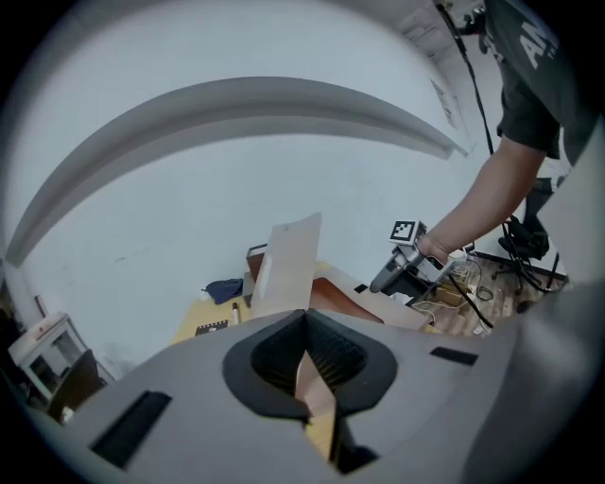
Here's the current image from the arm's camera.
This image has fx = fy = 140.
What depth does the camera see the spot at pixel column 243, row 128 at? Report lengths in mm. About 461 millimeters.
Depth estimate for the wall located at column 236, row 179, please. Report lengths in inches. 19.5 inches from the camera.
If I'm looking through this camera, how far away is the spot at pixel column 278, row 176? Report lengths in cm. I'd say 54.6 centimeters.
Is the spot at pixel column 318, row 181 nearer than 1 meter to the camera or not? Yes.
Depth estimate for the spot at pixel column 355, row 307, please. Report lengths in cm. Close to 27.4 centimeters.
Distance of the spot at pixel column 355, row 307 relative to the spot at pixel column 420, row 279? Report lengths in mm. Best guess: 154 millimeters.
